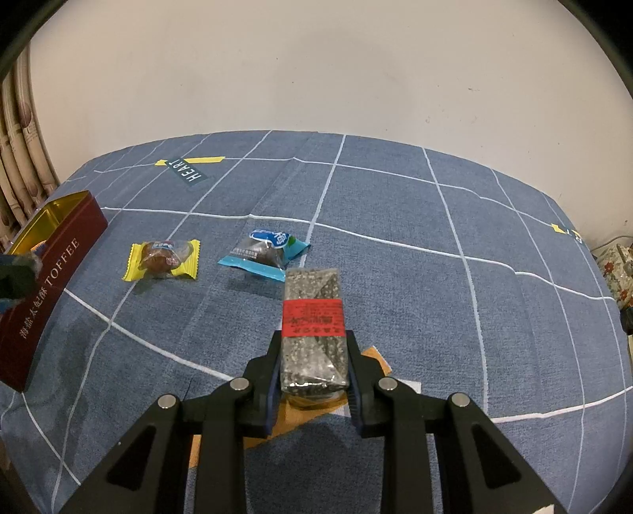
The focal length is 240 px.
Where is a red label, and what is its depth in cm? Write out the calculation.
Position in the image: (315, 316)
Opposite edges: (282, 317), (343, 317)
Size in the image = 343 - 282 = 61 px
Physical size ~ 2.6 cm
Distance = focal length * physical size / size in the image = 240 * 2.6 / 61 = 10.2 cm
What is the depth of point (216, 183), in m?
0.249
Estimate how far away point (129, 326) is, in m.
0.132
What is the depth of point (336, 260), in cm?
17.0
